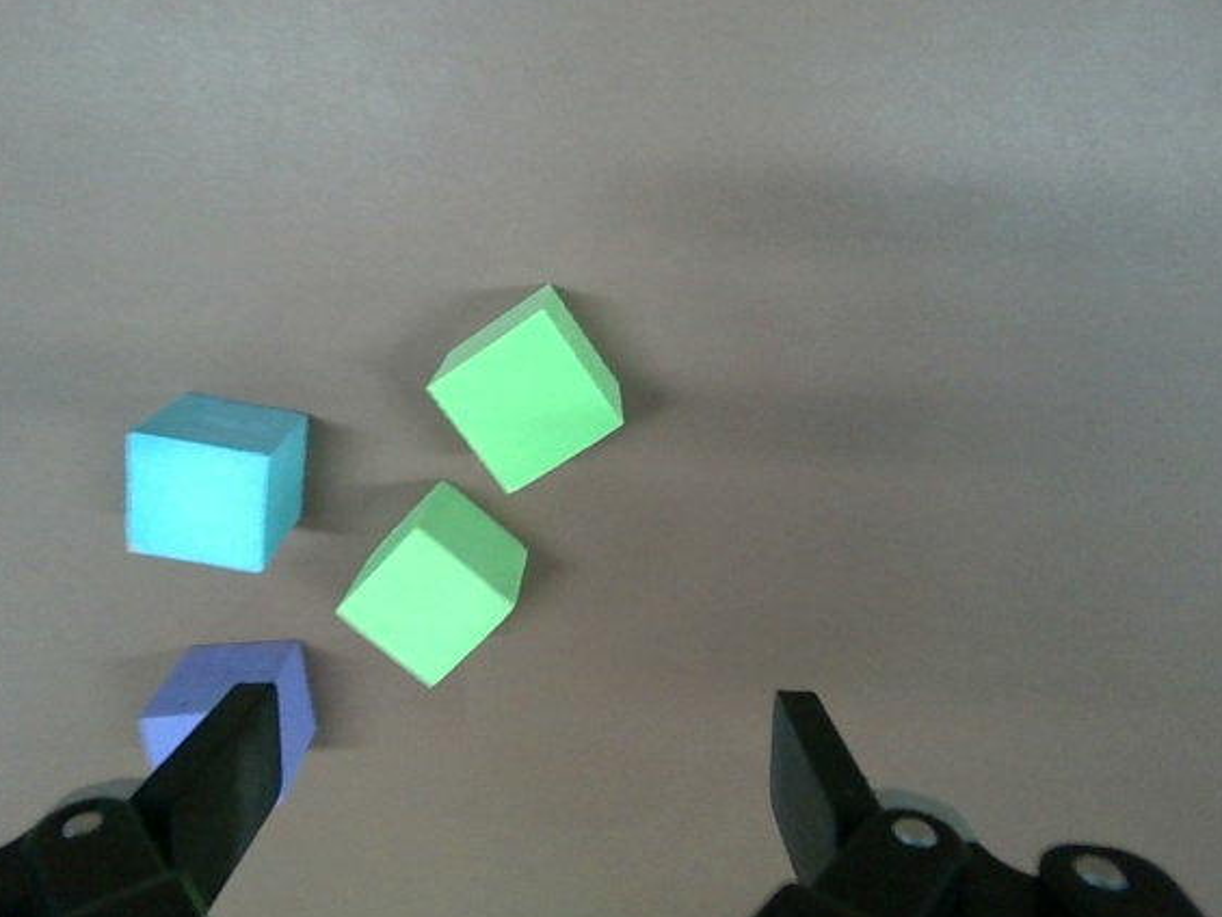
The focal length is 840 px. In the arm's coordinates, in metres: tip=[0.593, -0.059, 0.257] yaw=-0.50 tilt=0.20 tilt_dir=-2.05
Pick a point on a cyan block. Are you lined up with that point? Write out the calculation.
Cyan block: at (215, 466)
Spot straight below the gripper: (552, 428)
Gap right in the image ≈ -0.147 m
Gap up in the image ≈ -0.013 m
Image right, in the arm's axes = (cos(yaw), sin(yaw)) = (cos(-0.50), sin(-0.50)) = (0.878, -0.479)
Image up, in the arm's axes = (-sin(yaw), cos(yaw)) = (0.479, 0.878)
Move = gap right * image right + gap up * image up = -0.147 * (0.878, -0.479) + (-0.013) * (0.479, 0.878) = (-0.135, 0.059) m
Target = tip + move = (0.593, -0.059) + (-0.135, 0.059) = (0.458, 0.000) m
Length of the move = sqrt((-0.135)^2 + 0.059^2) = 0.147 m
Lined up (within 0.02 m)? 0.147 >= 0.02, so no
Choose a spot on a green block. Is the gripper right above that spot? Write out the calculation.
Green block: at (435, 589)
Spot straight below the gripper: (552, 428)
Gap right in the image ≈ -0.055 m
Gap up in the image ≈ -0.076 m
Image right, in the arm's axes = (cos(yaw), sin(yaw)) = (cos(-0.50), sin(-0.50)) = (0.878, -0.479)
Image up, in the arm's axes = (-sin(yaw), cos(yaw)) = (0.479, 0.878)
Move = gap right * image right + gap up * image up = -0.055 * (0.878, -0.479) + (-0.076) * (0.479, 0.878) = (-0.085, -0.040) m
Target = tip + move = (0.593, -0.059) + (-0.085, -0.040) = (0.508, -0.099) m
Length of the move = sqrt((-0.085)^2 + (-0.040)^2) = 0.094 m
Lined up (within 0.02 m)? 0.094 >= 0.02, so no
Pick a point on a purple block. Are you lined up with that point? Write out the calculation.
Purple block: at (206, 675)
Spot straight below the gripper: (552, 428)
Gap right in the image ≈ -0.185 m
Gap up in the image ≈ -0.141 m
Image right, in the arm's axes = (cos(yaw), sin(yaw)) = (cos(-0.50), sin(-0.50)) = (0.878, -0.479)
Image up, in the arm's axes = (-sin(yaw), cos(yaw)) = (0.479, 0.878)
Move = gap right * image right + gap up * image up = -0.185 * (0.878, -0.479) + (-0.141) * (0.479, 0.878) = (-0.230, -0.035) m
Target = tip + move = (0.593, -0.059) + (-0.230, -0.035) = (0.363, -0.094) m
Length of the move = sqrt((-0.230)^2 + (-0.035)^2) = 0.233 m
Lined up (within 0.02 m)? 0.233 >= 0.02, so no
